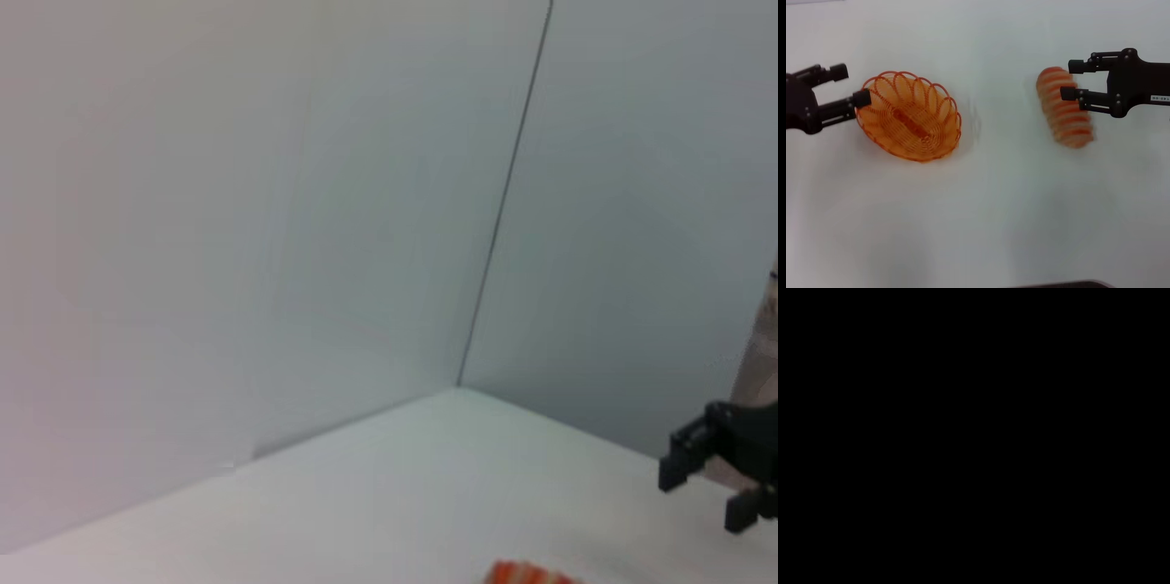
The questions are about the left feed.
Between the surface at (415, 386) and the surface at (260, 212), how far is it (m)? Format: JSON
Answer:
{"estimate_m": 0.366}
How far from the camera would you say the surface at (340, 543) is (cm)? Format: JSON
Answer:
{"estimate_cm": 52.9}
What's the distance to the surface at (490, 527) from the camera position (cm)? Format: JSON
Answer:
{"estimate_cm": 59.6}
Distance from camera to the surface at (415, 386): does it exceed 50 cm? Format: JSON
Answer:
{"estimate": true}
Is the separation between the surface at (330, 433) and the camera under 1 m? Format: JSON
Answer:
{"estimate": true}
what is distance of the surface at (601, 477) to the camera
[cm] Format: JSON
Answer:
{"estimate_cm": 74.6}
